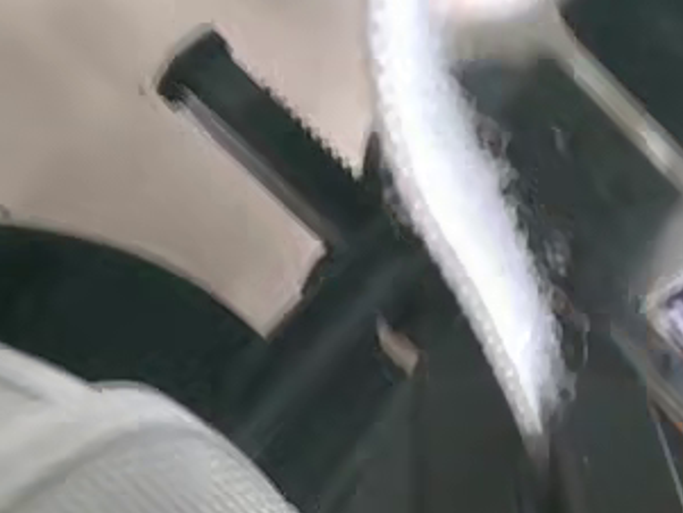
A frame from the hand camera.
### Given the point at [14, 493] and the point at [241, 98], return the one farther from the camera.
The point at [241, 98]

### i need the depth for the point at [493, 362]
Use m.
0.07 m

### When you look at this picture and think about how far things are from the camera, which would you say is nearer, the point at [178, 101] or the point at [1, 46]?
The point at [178, 101]

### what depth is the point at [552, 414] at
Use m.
0.07 m

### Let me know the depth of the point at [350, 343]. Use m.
0.14 m

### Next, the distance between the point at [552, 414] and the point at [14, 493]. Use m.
0.05 m

